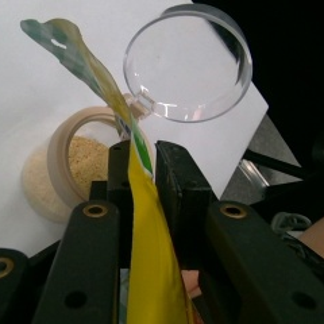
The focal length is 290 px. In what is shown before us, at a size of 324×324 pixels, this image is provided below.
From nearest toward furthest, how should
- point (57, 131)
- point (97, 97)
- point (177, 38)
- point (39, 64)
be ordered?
point (57, 131) → point (39, 64) → point (97, 97) → point (177, 38)

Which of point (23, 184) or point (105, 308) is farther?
point (23, 184)

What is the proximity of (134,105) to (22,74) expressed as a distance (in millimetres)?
132

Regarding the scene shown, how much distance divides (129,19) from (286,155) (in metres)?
1.48

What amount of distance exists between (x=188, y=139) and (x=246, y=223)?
31.9 centimetres

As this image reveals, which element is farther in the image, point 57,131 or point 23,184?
point 23,184

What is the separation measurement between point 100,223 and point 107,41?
320mm

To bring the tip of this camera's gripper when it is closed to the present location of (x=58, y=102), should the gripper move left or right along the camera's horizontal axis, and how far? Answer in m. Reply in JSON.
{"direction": "left", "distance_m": 0.097}

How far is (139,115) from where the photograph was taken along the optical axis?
224 millimetres

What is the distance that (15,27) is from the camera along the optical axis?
10.73 inches

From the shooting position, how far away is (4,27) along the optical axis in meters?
0.27

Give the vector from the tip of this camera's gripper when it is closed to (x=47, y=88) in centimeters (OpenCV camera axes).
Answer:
(-10.7, -7.6, 17.0)

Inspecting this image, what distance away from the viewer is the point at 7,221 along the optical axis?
23.2cm

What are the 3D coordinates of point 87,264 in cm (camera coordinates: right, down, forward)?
(-1.5, 2.0, 5.6)

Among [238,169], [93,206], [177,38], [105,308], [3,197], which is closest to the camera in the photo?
[105,308]

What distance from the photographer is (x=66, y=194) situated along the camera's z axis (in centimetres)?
18.4

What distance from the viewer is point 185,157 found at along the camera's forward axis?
3.95 inches

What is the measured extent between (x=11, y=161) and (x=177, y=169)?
20.6cm

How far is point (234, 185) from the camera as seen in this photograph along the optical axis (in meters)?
1.52

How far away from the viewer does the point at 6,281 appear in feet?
0.17

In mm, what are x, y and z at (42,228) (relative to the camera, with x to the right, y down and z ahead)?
(-107, 60, 251)

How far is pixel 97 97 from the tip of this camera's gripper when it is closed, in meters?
0.23

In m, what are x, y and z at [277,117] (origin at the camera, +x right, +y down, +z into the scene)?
(0.498, -0.193, 1.377)

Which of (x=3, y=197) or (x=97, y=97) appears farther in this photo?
(x=97, y=97)

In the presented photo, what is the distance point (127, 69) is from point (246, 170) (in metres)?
1.43

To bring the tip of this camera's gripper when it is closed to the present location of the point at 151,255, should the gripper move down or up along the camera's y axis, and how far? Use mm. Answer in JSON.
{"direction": "down", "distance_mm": 23}

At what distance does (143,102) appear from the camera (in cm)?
21.5
